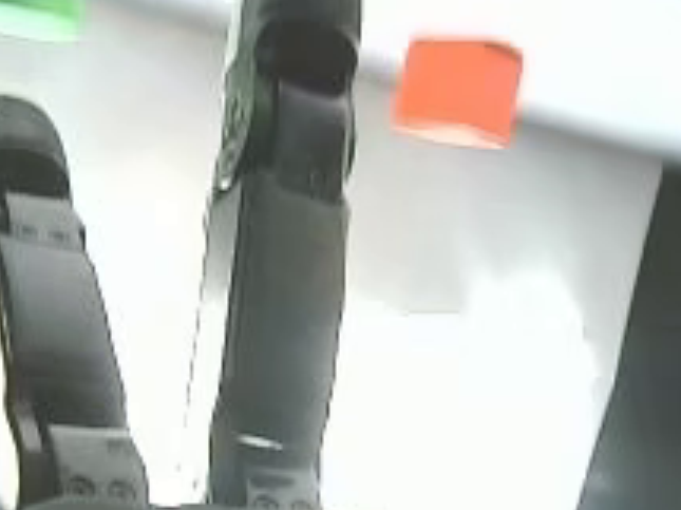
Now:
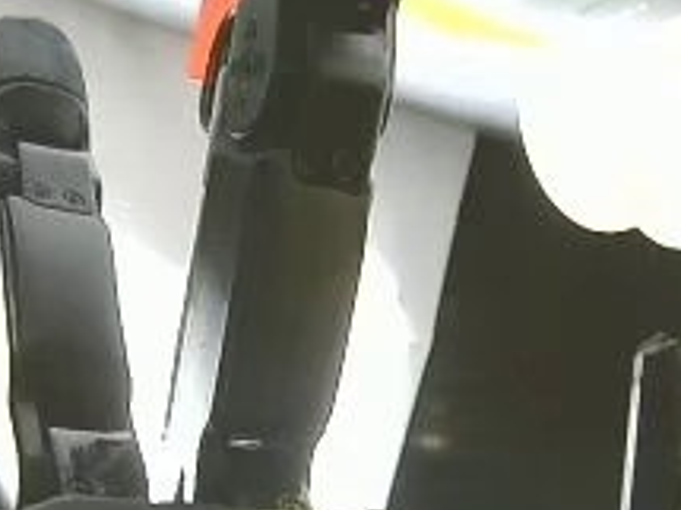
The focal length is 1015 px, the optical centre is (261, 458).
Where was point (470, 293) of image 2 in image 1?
[657, 332]
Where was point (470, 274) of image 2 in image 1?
[658, 313]
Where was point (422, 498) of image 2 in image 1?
out of view
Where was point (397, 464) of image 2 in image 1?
[577, 505]
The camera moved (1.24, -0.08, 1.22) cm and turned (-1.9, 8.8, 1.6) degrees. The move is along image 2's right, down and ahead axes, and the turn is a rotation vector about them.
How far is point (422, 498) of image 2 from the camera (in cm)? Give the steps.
In image 1: out of view, so can't triangulate
Depth by eye ≈ 67.1 cm
